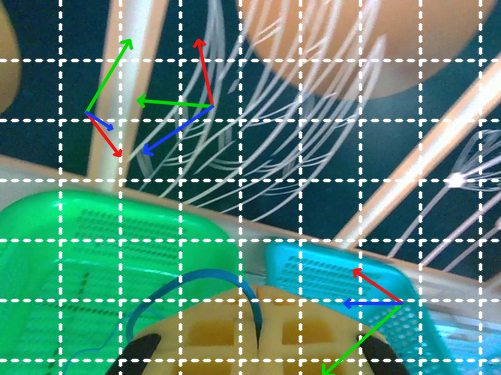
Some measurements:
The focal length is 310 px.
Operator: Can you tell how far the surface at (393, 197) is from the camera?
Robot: Roughly 420 millimeters from the viewpoint.
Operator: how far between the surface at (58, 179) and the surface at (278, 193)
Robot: Around 269 millimeters.
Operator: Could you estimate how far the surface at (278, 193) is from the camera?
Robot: That's 403 millimeters.
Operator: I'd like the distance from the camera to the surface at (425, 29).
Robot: About 282 millimeters from the camera.
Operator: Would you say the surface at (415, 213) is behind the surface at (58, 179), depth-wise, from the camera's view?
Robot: Yes
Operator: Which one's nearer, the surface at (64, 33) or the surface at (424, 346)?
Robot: The surface at (64, 33) is nearer.
